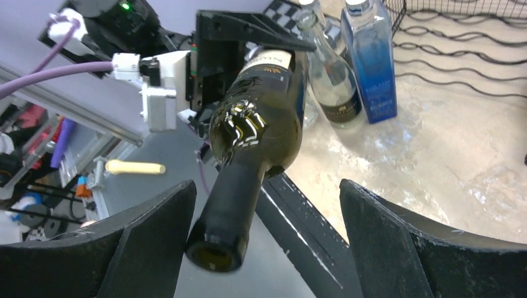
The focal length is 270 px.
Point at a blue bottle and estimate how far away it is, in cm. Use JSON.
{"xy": [365, 18], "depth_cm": 35.2}
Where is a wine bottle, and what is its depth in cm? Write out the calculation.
Location: (255, 133)
Opposite edges: (213, 153), (286, 167)
Size in the image = sqrt((286 - 213)^2 + (167 - 153)^2) = 74 px
Actual size ≈ 5.4 cm
Distance from the camera = focal length * actual size / size in the image = 270 * 5.4 / 74 = 19.7 cm
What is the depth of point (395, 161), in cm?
54.5
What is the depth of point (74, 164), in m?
1.084
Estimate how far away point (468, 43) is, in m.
0.562
